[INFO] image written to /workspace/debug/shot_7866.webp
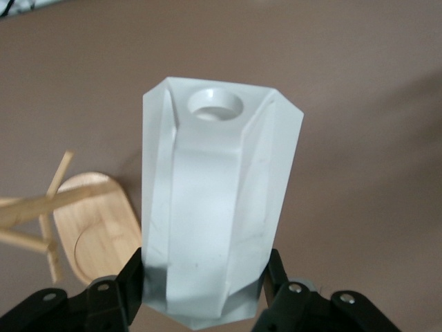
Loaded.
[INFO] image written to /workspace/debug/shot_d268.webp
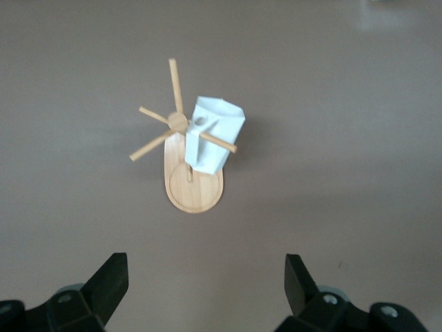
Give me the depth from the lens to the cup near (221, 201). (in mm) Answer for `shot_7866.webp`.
99
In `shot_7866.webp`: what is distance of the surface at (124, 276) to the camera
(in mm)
123
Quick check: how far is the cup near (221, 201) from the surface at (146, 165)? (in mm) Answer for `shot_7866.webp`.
37
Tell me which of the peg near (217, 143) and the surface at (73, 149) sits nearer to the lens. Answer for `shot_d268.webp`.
peg near (217, 143)
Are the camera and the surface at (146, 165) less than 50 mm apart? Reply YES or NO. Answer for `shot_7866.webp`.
NO
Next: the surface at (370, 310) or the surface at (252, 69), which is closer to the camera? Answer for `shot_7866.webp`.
surface at (370, 310)
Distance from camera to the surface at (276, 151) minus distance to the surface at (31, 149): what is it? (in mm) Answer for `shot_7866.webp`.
-364
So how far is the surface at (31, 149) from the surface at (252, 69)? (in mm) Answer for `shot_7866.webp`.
433
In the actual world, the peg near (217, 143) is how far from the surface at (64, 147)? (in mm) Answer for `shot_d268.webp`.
451
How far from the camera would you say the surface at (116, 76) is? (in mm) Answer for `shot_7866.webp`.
487
